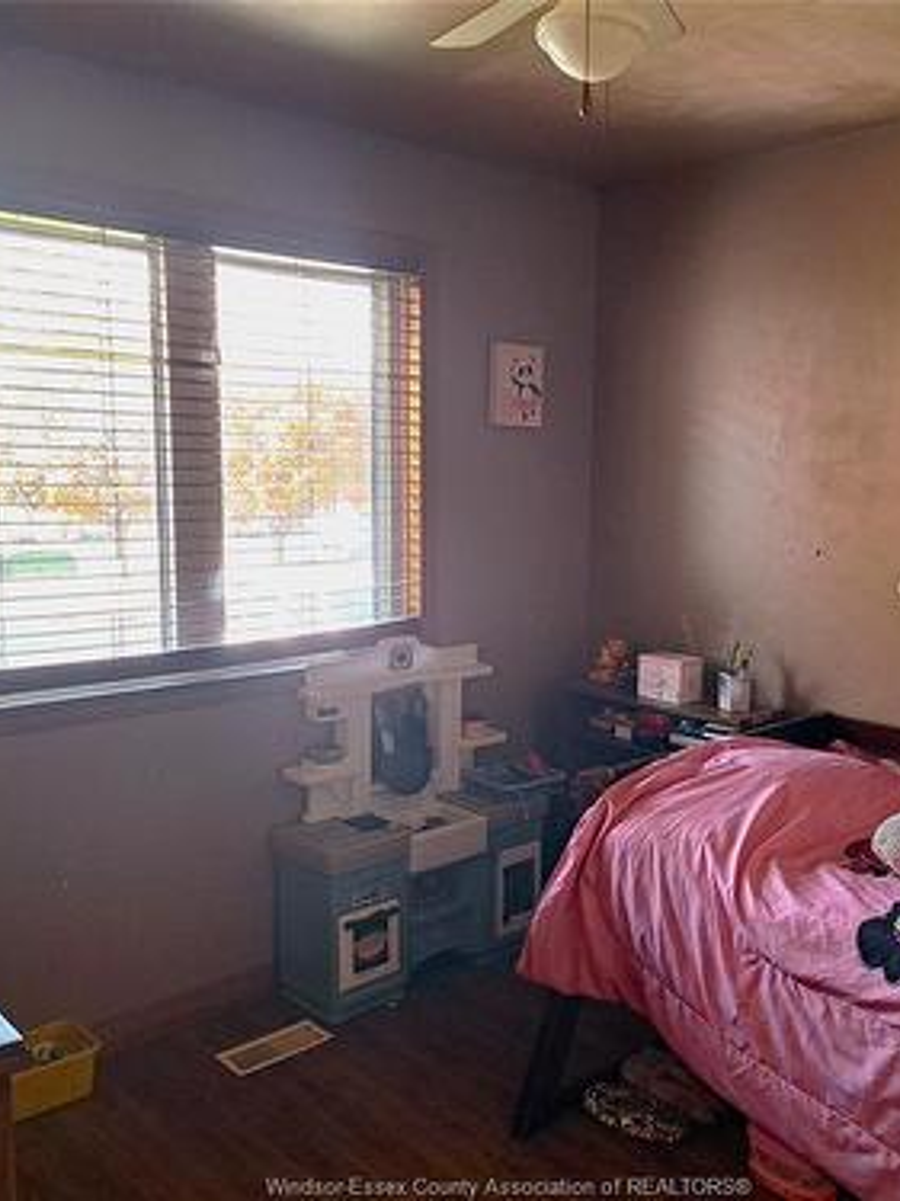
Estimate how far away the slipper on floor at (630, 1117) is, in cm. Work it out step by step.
Opposite edges: (584, 1090), (685, 1136)
True size ≈ 24.6 cm
Apparent size = √((685 − 584)² + (1136 − 1090)²) = 111 px
Focal length ≈ 1090 px
Distance from the camera = focal length × true size / apparent size = 1090 × 24.6 / 111 = 241.6 cm
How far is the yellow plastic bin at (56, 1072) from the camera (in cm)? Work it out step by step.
Opposite edges: (54, 1022), (54, 1111)
True size ≈ 20.3 cm
Apparent size = 1111 − 1022 = 89 px
Distance from the camera = focal length × true size / apparent size = 1090 × 20.3 / 89 = 248.6 cm
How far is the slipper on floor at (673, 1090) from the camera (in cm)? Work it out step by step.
Opposite edges: (630, 1054), (724, 1117)
True size ≈ 25.7 cm
Apparent size = √((724 − 630)² + (1117 − 1054)²) = 113 px
Distance from the camera = focal length × true size / apparent size = 1090 × 25.7 / 113 = 247.9 cm
